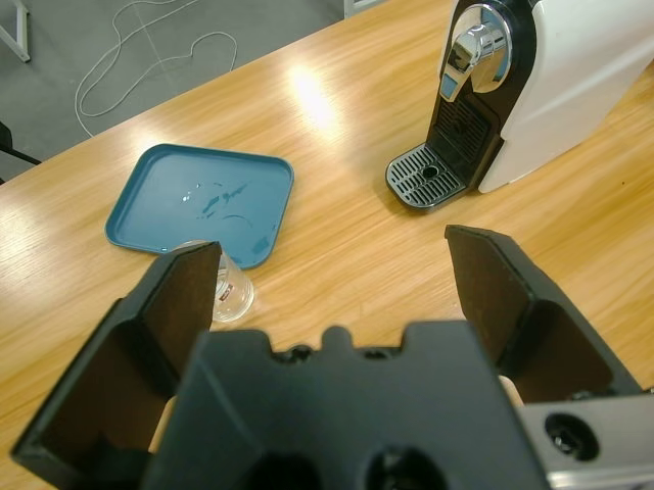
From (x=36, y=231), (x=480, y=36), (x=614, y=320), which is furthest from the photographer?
(x=36, y=231)

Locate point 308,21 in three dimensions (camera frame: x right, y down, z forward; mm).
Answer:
(-146, -1386, 1720)

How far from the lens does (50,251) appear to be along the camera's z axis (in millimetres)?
416

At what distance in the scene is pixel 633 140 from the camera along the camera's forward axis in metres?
0.40

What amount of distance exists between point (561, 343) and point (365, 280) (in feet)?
0.95

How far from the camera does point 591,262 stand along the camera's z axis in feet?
1.12

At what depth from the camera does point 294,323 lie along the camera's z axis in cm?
35.0

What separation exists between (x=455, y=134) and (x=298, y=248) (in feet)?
0.73

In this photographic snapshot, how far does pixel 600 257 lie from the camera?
34.4cm

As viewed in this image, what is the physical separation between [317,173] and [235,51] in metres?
1.74

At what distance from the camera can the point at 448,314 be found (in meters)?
0.34

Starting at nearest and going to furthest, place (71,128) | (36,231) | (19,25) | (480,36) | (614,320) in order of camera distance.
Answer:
(480,36)
(614,320)
(36,231)
(71,128)
(19,25)

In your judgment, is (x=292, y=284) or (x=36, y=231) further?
(x=36, y=231)

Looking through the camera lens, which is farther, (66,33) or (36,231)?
(66,33)

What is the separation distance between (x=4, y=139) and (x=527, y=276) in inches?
71.17

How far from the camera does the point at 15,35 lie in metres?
1.90

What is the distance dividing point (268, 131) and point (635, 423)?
495mm

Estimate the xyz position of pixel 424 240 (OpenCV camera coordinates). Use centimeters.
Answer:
(11.2, -3.0, 37.2)

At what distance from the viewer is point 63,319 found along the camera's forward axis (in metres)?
0.38

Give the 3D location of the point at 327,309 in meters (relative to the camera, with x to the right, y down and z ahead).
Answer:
(-0.007, 0.052, 0.352)

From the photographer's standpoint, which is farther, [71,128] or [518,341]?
[71,128]

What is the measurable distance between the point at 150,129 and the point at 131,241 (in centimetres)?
20.0

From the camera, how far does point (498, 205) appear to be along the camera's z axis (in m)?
0.38
